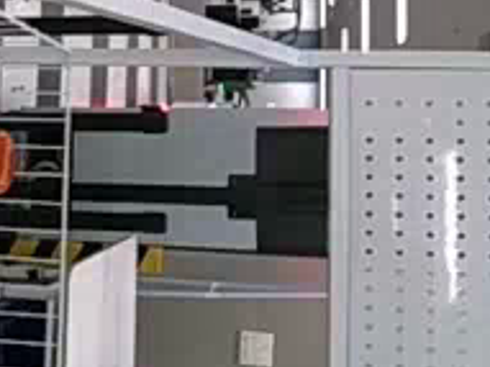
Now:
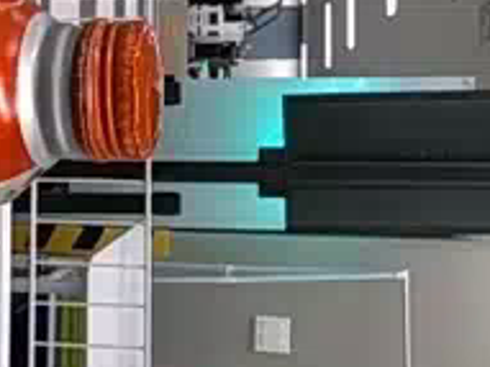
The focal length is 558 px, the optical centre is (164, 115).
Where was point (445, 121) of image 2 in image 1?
hidden
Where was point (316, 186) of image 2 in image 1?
[279, 210]
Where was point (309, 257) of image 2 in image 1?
[291, 277]
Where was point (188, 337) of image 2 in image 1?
[177, 348]
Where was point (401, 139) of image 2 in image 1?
hidden
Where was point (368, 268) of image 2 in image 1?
hidden
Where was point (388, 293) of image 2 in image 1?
hidden
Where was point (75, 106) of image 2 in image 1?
out of view
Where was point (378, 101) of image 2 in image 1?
hidden
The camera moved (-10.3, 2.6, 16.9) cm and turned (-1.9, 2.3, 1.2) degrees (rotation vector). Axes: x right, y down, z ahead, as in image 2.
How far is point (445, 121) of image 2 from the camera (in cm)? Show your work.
Same point in image 1: hidden, so can't triangulate
Estimated depth ≈ 120.6 cm
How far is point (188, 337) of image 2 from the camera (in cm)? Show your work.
Same point in image 1: (177, 348)
Lens distortion: small
Without the rotation = (177, 348) rotated by (1.9, -2.3, -1.2) degrees = (159, 326)
Shift in x = 159 − 188 = -29 px
Pixels from centre = 159 − 164 = -5 px
Depth = (focal length × move right − pixels from centre × move ahead) / shift = (558 × (-10.3) − (-5) × 16.9) / (-29) = (-5747.4 − (-84.5)) / (-29) = -5662.9 / (-29) = 195.3 cm
